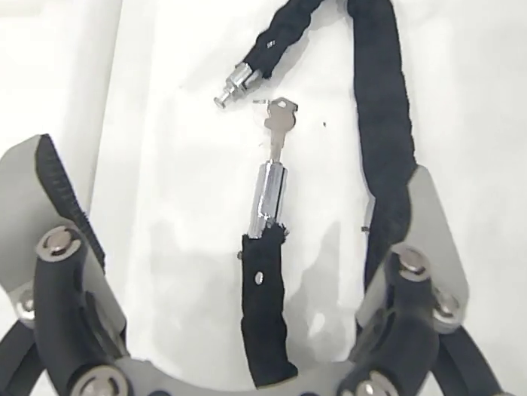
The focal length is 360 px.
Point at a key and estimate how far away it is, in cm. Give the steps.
Position in the image: (280, 120)
Edges: (271, 161), (285, 99)
Size in the image = √((285 − 271)² + (161 − 99)²) = 64 px
Physical size ≈ 4.6 cm
Distance from the camera = focal length × physical size ÷ size in the image = 360 × 4.6 ÷ 64 = 25.9 cm
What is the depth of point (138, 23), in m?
0.304
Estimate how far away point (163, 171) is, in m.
0.257
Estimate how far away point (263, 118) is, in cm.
26.3
